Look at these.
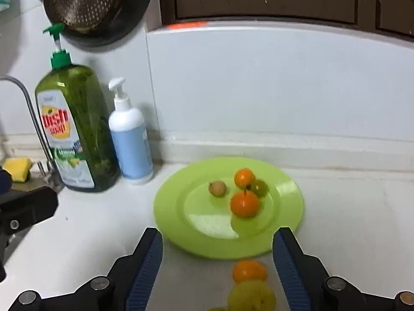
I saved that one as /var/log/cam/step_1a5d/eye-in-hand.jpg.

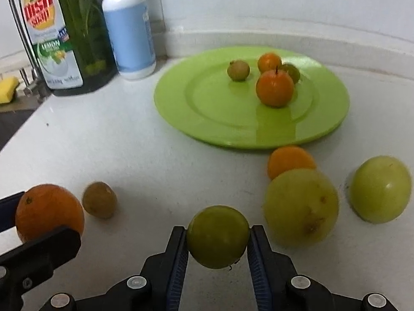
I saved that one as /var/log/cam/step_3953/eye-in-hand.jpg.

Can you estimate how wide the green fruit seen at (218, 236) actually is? around 28mm
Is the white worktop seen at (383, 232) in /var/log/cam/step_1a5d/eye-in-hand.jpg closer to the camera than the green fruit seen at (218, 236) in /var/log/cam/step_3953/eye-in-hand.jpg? no
